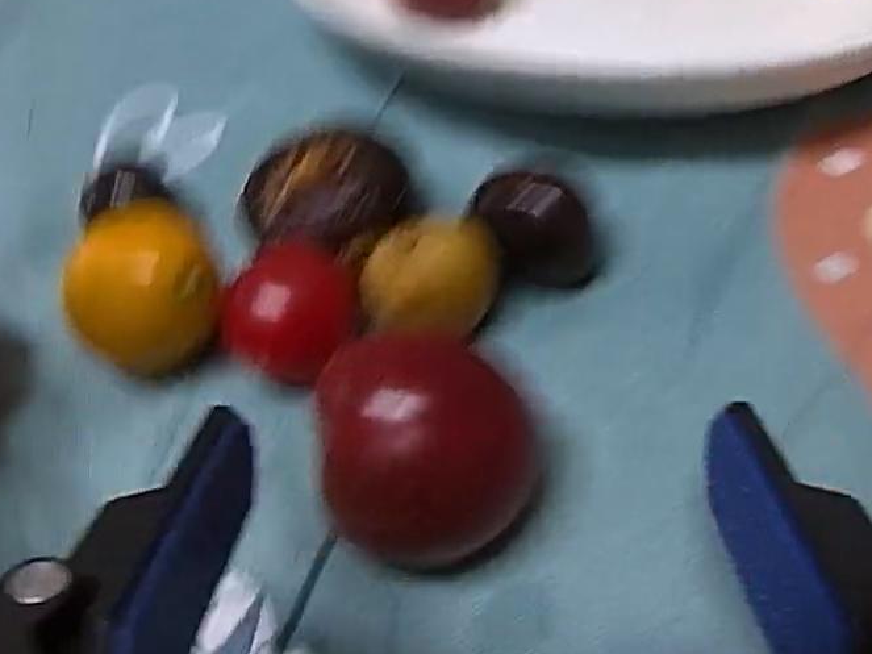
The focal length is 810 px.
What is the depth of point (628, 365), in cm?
16.4
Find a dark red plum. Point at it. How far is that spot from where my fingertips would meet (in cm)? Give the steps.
Where the fingertips would meet: at (489, 433), depth ≈ 12.9 cm
Dark red plum: at (425, 448), depth ≈ 12.3 cm
Ahead = object depth − fingertip depth = 12.3 − 12.9 = -0.6 cm
Right of the fingertips ≈ -1.0 cm
Down from the fingertips ≈ 0.1 cm
Distance = √(ahead² + right² + down²) = √((-0.6)² + (-1.0)² + 0.1²) = 1.2 cm
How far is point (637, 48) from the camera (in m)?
0.241
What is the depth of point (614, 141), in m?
0.215
